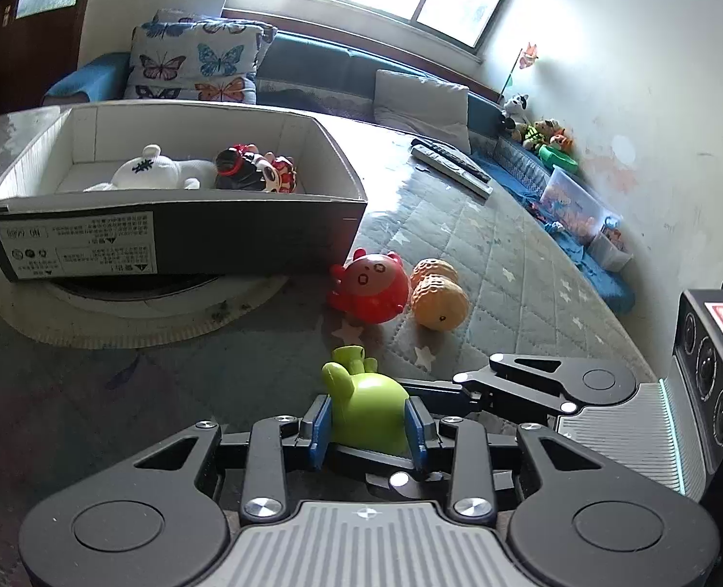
depth reading for the tan toy:
26.6cm
measured distance the surface at (x=426, y=367) to the surface at (x=436, y=70):
266.4cm
can see the red toy:
yep
